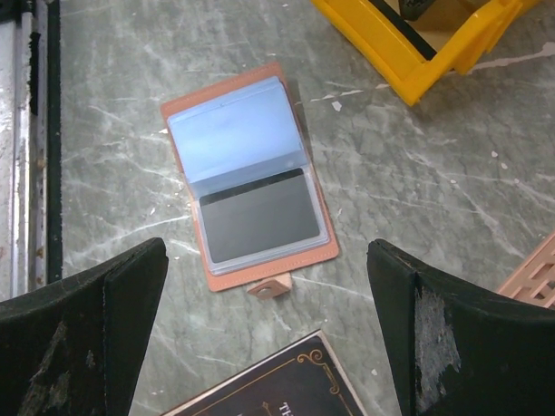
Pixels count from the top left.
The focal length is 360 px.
* **pixel (14,82) vs pixel (415,54) closest:** pixel (415,54)
* **lens-to-pixel (156,82) distance (millimetres):** 320
* **farther from viewpoint pixel (312,295) vs pixel (149,154):** pixel (149,154)
* **pixel (190,69) distance from lens (millimetres):** 315
* **pixel (326,108) camera distance (millimetres):** 286
